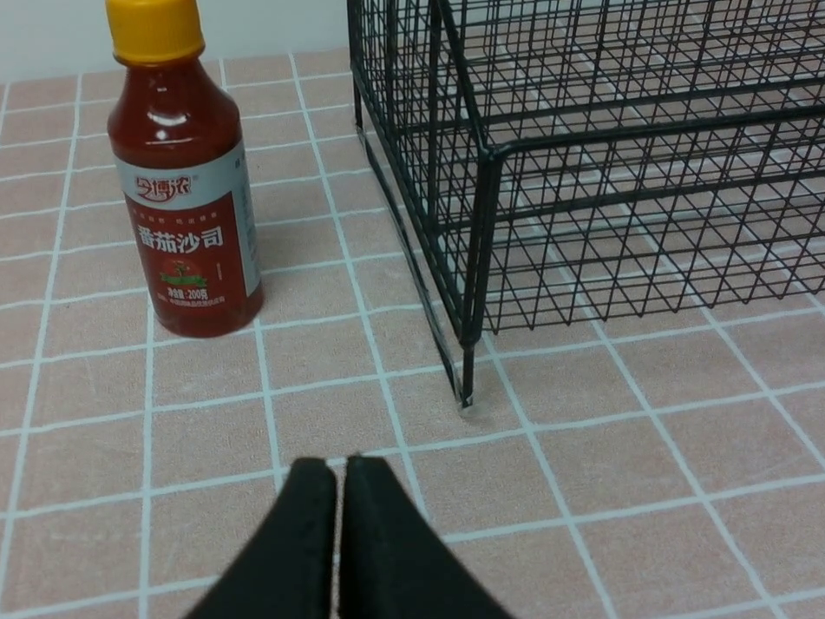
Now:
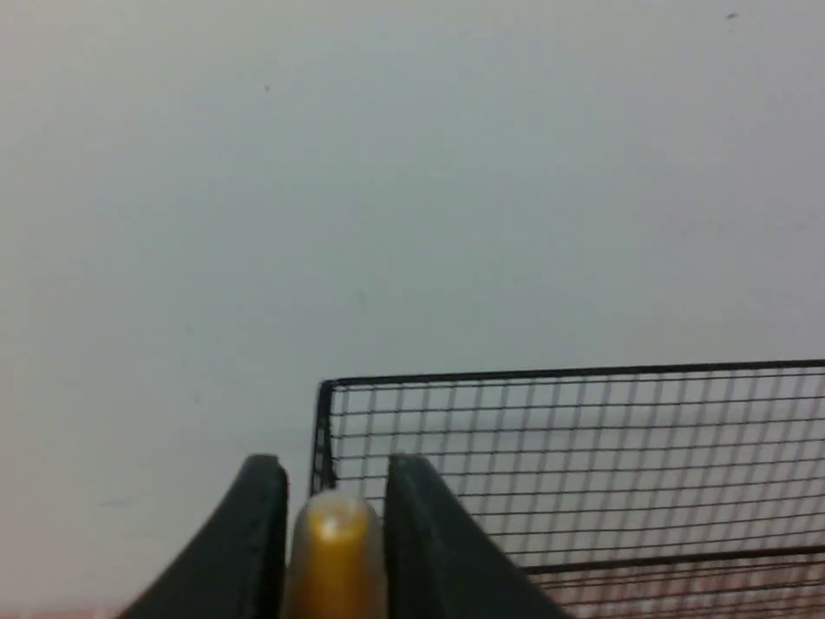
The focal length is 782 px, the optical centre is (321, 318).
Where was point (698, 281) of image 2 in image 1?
out of view
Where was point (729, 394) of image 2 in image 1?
out of view
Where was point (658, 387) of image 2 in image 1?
out of view
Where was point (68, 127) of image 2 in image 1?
out of view
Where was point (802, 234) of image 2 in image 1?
out of view
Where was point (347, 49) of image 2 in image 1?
out of view
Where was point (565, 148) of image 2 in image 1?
out of view
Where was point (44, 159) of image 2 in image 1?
out of view
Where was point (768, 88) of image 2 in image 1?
out of view
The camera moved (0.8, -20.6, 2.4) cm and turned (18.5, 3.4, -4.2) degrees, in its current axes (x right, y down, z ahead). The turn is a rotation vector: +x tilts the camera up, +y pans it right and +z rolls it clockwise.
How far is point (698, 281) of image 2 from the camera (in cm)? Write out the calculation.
Match in image 1: out of view, so can't triangulate
Depth ~ 53.4 cm
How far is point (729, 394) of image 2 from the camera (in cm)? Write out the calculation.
Match in image 1: out of view, so can't triangulate
Depth ~ 57.1 cm
